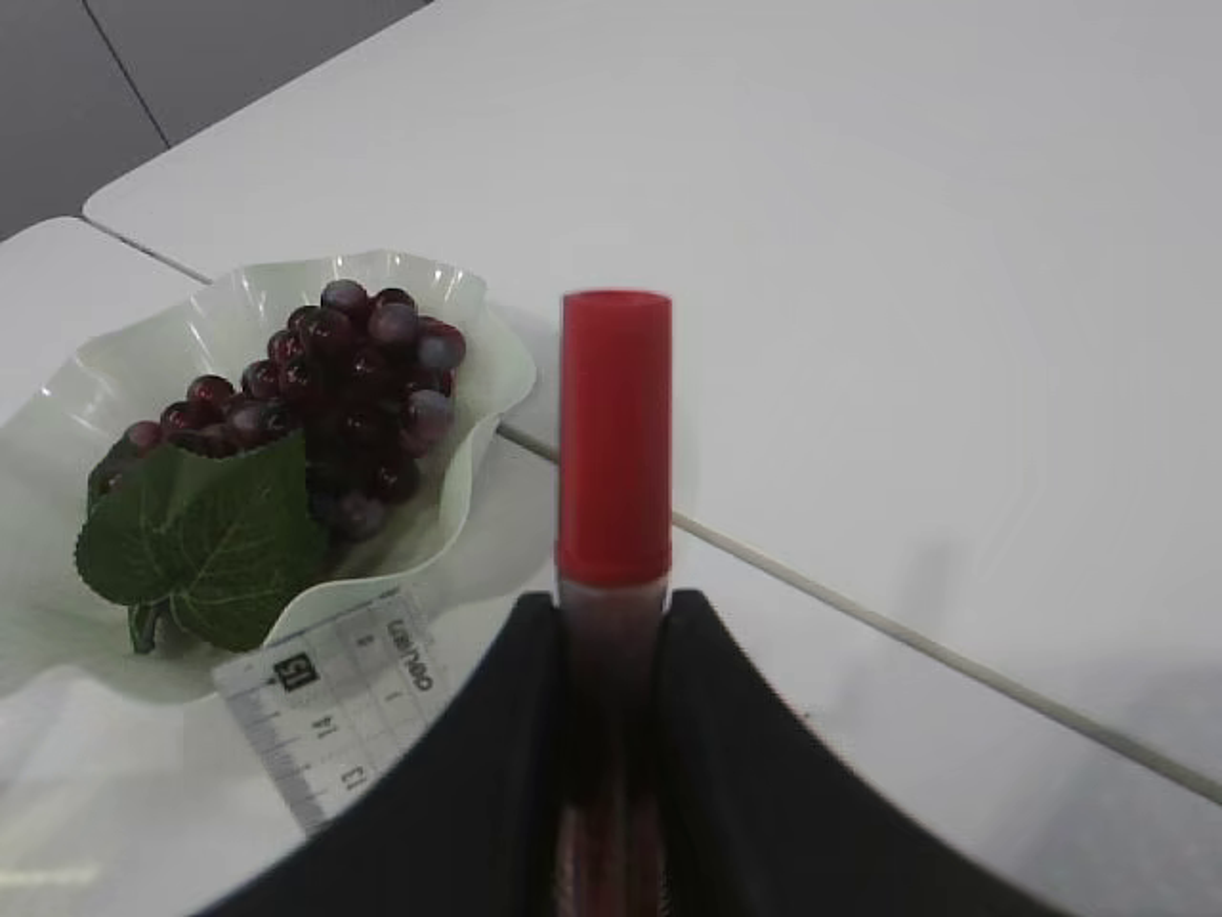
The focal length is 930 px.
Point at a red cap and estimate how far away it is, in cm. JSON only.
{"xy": [617, 329], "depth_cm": 9.5}
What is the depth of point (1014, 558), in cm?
28.7
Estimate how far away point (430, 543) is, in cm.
33.1
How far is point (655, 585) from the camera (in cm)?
10.2
